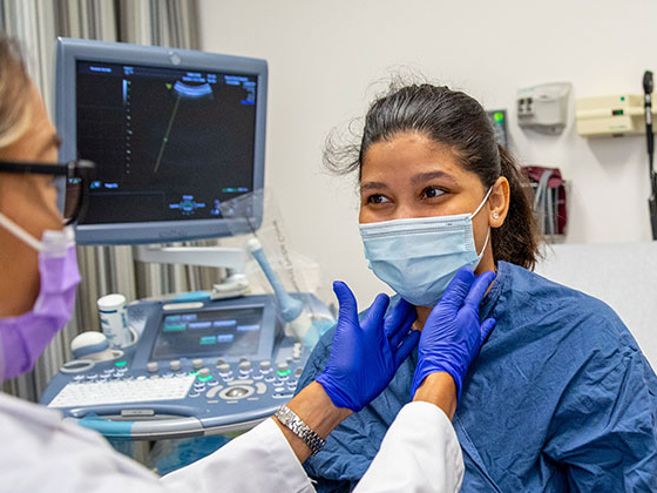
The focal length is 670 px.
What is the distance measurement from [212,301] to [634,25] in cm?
159

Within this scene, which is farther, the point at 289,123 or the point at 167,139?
the point at 289,123

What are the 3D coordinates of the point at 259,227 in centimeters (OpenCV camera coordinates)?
(-20, -6, 197)

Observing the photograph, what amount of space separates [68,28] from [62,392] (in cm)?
125

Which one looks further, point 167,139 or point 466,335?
point 167,139

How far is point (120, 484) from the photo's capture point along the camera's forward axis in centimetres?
65

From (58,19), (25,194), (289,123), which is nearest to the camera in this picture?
(25,194)

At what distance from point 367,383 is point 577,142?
146 centimetres

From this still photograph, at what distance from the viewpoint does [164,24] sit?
2625 millimetres

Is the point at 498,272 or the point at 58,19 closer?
the point at 498,272

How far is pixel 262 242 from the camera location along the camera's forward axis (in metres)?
1.94

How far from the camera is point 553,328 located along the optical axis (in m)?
1.17

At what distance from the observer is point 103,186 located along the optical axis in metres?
1.83

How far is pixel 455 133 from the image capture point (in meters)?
1.26

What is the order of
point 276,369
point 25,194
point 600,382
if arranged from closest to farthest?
1. point 25,194
2. point 600,382
3. point 276,369

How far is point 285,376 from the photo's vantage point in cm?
166

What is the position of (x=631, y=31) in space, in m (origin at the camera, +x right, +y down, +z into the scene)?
(0.97, -0.69, 2.13)

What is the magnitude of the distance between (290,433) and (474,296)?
39 centimetres

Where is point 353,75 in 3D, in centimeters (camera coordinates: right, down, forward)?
(10, -67, 263)

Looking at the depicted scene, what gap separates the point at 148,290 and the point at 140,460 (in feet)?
2.05

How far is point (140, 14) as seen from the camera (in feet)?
8.22

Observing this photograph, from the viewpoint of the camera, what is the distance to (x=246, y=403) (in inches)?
60.4

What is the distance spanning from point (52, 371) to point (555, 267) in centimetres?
161
